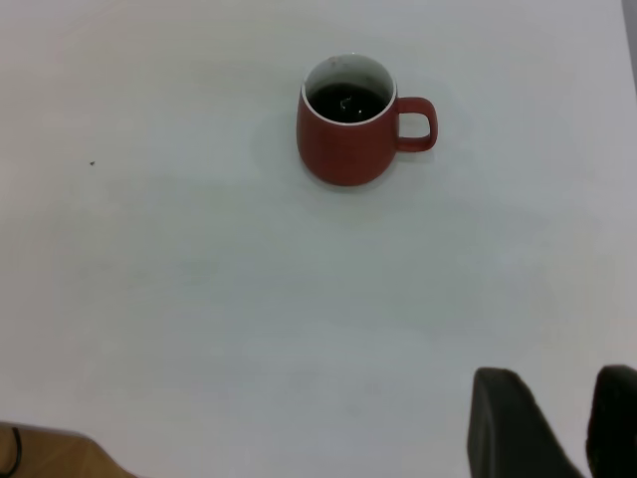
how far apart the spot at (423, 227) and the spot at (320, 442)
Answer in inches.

8

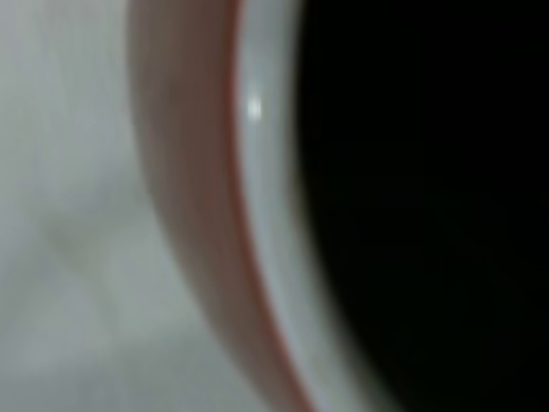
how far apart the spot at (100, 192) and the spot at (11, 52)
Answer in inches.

1

